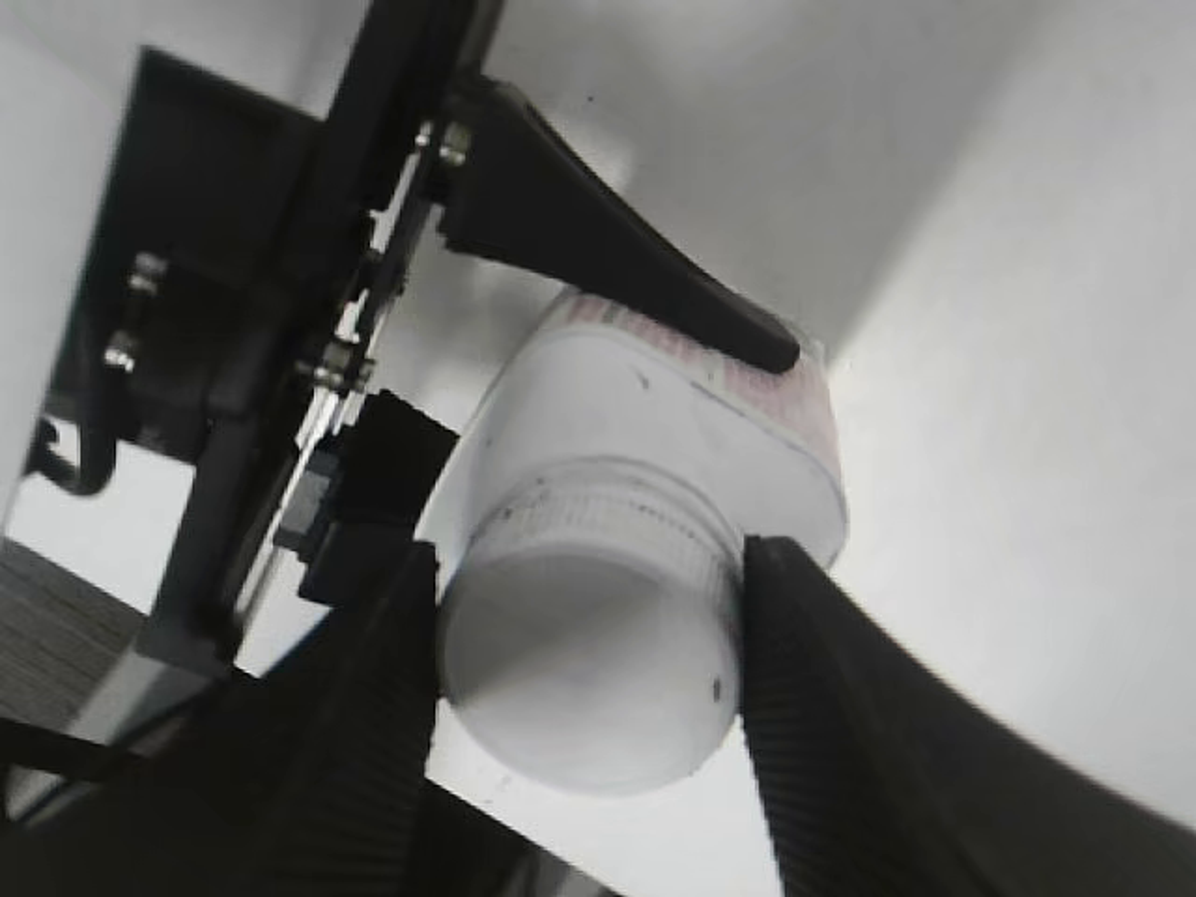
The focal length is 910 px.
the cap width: 35 millimeters.
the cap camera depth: 107 millimeters.
